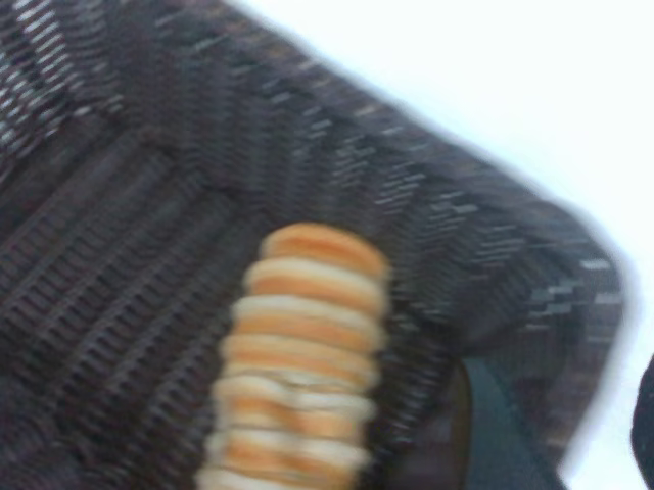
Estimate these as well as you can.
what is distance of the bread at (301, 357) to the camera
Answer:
0.232 meters
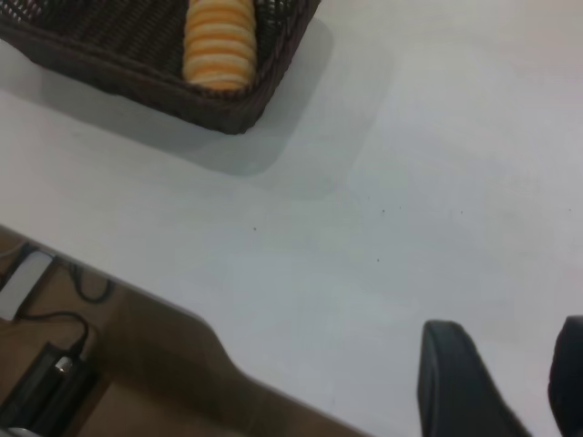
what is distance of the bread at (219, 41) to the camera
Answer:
0.474 meters
